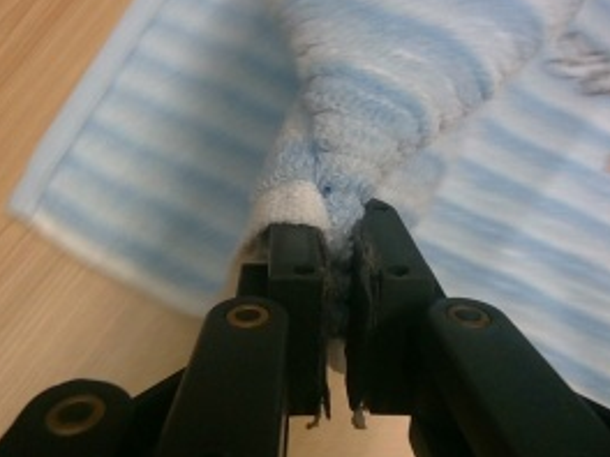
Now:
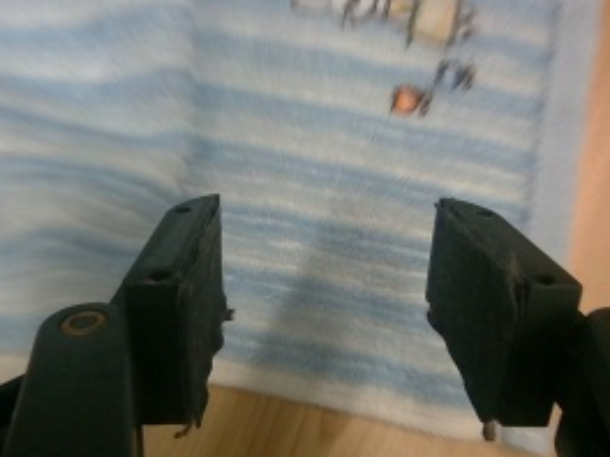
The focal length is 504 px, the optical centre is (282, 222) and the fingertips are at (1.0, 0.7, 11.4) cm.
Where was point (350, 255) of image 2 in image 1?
[560, 272]
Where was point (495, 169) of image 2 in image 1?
out of view
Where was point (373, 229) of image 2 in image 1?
[582, 257]
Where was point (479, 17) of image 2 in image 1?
out of view
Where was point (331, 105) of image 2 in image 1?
[563, 154]
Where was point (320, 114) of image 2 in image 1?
[552, 159]
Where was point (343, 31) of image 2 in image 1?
[580, 98]
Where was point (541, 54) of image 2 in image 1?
out of view
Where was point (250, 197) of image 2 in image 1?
[490, 211]
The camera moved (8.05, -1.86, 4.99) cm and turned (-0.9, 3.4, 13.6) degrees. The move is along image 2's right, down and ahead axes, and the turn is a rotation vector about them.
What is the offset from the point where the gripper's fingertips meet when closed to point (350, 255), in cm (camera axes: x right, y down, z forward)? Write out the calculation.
In image 1: (560, 272)
Lens distortion: small
Corrected for the turn = (560, 272) rotated by (0.9, -3.4, -13.6) degrees = (525, 201)
Parallax in x = 525 − 350 = 175 px
Pixels from centre = 525 − 282 = 243 px
Depth = (focal length × move right − pixels from centre × move ahead) / parallax = (504 × 8.05 − 243 × 4.99) / 175 = (4057.2 − 1212.57) / 175 = 2844.63 / 175 = 16.3 cm
Right of the camera = (x − centre x) × depth / focal length = (350 − 282) × 16.3 / 504 = 2.2 cm
Down from the camera = (y − centre y) × depth / focal length = (255 − 222) × 16.3 / 504 = 1.1 cm
From the fingertips = (right, down, depth) − fingertips = (2.2, 1.1, 16.3) − (1.0, 0.7, 11.4) = (1.2, 0.4, 4.9) cm
Would the fingertips close on that exact spot? no
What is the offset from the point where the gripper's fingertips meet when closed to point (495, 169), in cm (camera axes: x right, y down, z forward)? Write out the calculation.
In image 1: out of view, so can't triangulate
Depth by eye ≈ 16.3 cm
Right of the camera = (x − centre x) × depth / focal length = (495 − 282) × 16.3 / 504 = 6.9 cm
Down from the camera = (y − centre y) × depth / focal length = (169 − 222) × 16.3 / 504 = -1.7 cm
From the fingertips = (right, down, depth) − fingertips = (6.9, -1.7, 16.3) − (1.0, 0.7, 11.4) = (5.9, -2.4, 4.9) cm
Would the fingertips close on that exact spot? no
